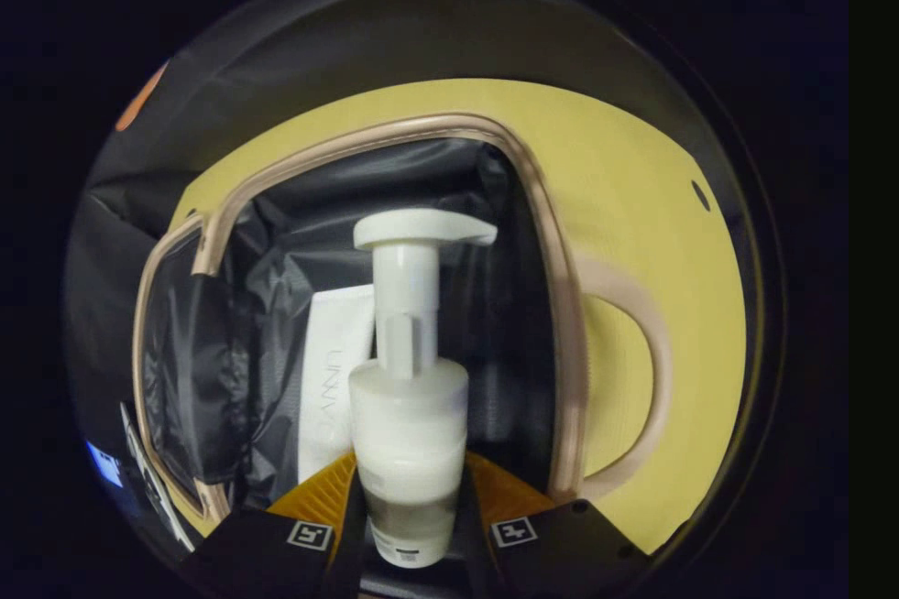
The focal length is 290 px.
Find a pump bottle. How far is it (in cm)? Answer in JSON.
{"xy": [409, 442], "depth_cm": 9.4}
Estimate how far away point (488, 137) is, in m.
0.150
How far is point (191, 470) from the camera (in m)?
0.168
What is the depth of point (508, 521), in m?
0.070
